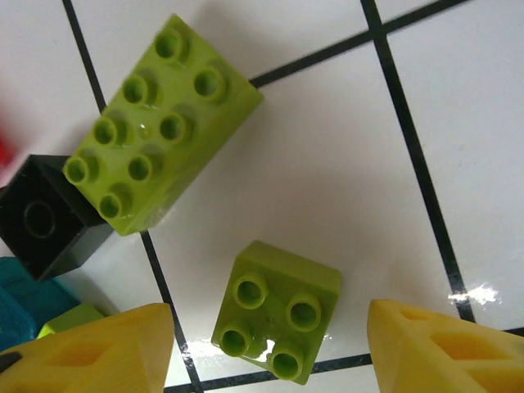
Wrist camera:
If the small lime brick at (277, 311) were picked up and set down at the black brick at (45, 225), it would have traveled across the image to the left.
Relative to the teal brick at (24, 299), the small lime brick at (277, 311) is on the right in the image.
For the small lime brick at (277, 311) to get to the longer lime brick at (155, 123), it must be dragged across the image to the left.
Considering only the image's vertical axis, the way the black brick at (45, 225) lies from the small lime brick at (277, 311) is up.
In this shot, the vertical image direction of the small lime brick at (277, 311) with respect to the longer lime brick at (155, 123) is down.
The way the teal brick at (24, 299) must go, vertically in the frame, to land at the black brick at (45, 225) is up.
